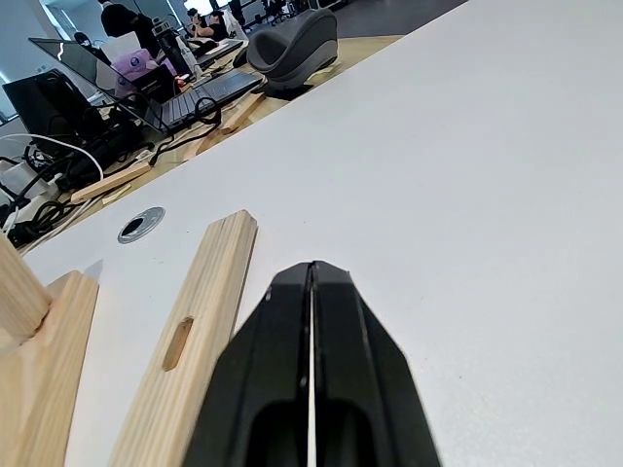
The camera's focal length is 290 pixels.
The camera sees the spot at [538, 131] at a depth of 19.9 cm.
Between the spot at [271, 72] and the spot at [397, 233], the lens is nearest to the spot at [397, 233].
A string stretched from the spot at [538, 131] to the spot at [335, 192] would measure 14.3 cm.
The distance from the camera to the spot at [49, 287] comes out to 24.9 cm.
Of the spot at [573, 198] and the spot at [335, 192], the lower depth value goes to the spot at [573, 198].
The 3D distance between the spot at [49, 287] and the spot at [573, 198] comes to 37.5 cm.
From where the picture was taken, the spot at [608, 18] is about 27.1 cm away.
